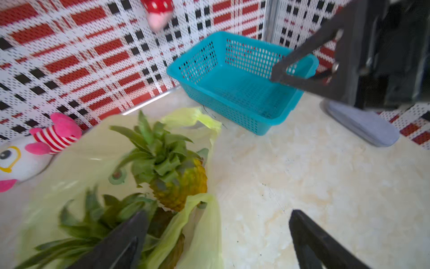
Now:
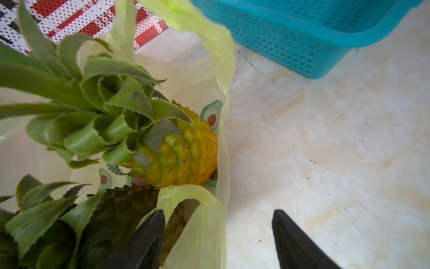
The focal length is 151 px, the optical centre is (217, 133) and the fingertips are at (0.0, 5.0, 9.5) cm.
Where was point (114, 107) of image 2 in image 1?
[175, 153]
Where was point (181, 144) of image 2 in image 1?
[192, 173]
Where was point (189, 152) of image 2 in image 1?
[195, 179]
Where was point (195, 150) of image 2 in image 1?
[198, 178]
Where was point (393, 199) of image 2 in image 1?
[305, 201]
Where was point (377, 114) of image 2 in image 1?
[293, 155]
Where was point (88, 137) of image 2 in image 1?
[165, 166]
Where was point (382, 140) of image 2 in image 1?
[297, 169]
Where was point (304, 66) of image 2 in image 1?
[254, 128]
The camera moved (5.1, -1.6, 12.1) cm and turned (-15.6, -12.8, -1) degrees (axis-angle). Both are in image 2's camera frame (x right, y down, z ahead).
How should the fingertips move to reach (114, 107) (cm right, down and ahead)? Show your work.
In image 1: (175, 153)
Lens distortion: small
Without the rotation = (175, 153) rotated by (15.6, 12.8, 1) degrees = (210, 111)
Parallax in x = 210 − 114 = 96 px
Pixels from centre = 210 − 217 = -7 px
Depth = (focal length × move right − pixels from centre × move ahead) ÷ parallax = (151 × 5.1 − (-7) × 12.1) ÷ 96 = (770.1 − (-84.7)) ÷ 96 = 854.8 ÷ 96 = 8.9 cm
Right of the camera = (x − centre x) × depth ÷ focal length = (114 − 217) × 8.9 ÷ 151 = -6.1 cm
Down from the camera = (y − centre y) × depth ÷ focal length = (107 − 133) × 8.9 ÷ 151 = -1.5 cm
Offset = (right, down, depth) − fingertips = (-6.1, -1.5, 8.9) − (0.0, 5.0, 9.5) = (-6.1, -6.5, -0.6) cm
Would the fingertips close on that exact spot? no
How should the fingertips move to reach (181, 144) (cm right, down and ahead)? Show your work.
In image 1: (192, 173)
Lens distortion: small
Without the rotation = (192, 173) rotated by (15.6, 12.8, 1) degrees = (226, 130)
Parallax in x = 226 − 181 = 45 px
Pixels from centre = 226 − 217 = 9 px
Depth = (focal length × move right − pixels from centre × move ahead) ÷ parallax = (151 × 5.1 − 9 × 12.1) ÷ 45 = (770.1 − 108.9) ÷ 45 = 661.2 ÷ 45 = 14.7 cm
Right of the camera = (x − centre x) × depth ÷ focal length = (181 − 217) × 14.7 ÷ 151 = -3.5 cm
Down from the camera = (y − centre y) × depth ÷ focal length = (144 − 133) × 14.7 ÷ 151 = 1.1 cm
Offset = (right, down, depth) − fingertips = (-3.5, 1.1, 14.7) − (0.0, 5.0, 9.5) = (-3.5, -3.9, 5.2) cm
Would the fingertips close on that exact spot? no
